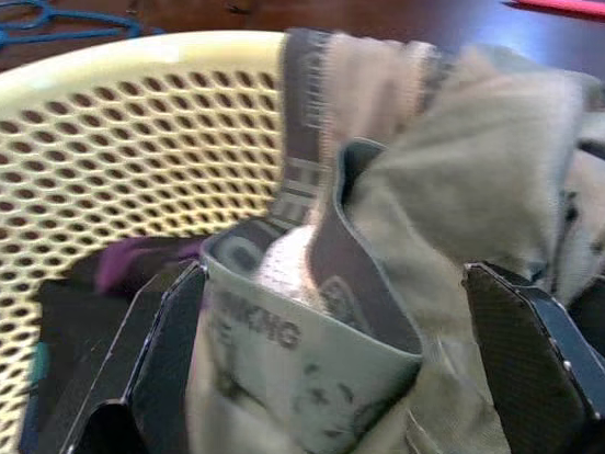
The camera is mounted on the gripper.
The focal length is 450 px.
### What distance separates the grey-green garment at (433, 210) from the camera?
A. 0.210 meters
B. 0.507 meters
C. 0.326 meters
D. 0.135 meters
D

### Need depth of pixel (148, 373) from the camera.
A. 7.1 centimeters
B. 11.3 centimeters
A

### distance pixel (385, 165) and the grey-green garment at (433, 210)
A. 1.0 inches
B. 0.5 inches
A

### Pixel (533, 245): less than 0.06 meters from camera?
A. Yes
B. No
B

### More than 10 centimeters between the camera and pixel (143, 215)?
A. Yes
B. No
A

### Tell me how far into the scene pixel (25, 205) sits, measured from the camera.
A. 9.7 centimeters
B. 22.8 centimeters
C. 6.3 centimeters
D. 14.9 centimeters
B

